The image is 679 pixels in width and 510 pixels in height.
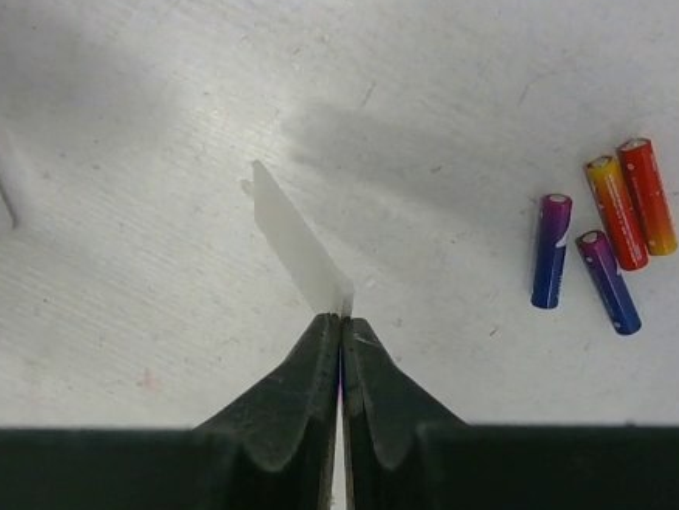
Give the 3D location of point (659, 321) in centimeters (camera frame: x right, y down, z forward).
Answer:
(12.7, 2.6, 23.8)

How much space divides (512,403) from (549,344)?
32 mm

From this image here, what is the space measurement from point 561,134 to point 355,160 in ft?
0.239

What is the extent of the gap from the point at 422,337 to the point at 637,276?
86mm

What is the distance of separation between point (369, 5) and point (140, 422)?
8.00 inches

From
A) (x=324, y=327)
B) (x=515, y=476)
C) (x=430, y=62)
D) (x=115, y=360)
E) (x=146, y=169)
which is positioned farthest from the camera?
(x=115, y=360)

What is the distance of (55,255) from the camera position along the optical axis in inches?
9.68

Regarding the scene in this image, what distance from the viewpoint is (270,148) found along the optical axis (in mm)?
221

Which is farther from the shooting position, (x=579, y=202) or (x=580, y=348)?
(x=580, y=348)

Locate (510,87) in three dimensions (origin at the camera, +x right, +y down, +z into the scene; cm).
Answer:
(5.8, -5.7, 20.6)

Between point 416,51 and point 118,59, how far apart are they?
0.103 metres

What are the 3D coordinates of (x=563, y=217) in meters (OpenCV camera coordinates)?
(0.079, -0.013, 0.214)

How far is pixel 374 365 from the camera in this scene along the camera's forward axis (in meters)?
0.109

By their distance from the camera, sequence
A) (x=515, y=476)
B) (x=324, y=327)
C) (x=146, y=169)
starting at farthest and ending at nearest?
(x=146, y=169) → (x=324, y=327) → (x=515, y=476)

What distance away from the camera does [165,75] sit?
21.3cm

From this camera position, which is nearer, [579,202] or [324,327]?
[324,327]

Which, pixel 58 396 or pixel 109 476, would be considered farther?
pixel 58 396

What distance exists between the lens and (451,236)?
0.754ft

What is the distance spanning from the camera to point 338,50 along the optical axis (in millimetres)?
206

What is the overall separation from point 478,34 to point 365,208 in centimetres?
7.2

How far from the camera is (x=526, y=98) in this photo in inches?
8.16

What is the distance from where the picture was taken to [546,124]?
0.210m

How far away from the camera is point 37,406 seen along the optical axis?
0.915ft
